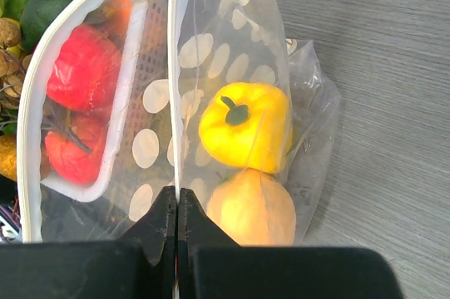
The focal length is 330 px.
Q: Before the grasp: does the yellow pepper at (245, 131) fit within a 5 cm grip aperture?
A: no
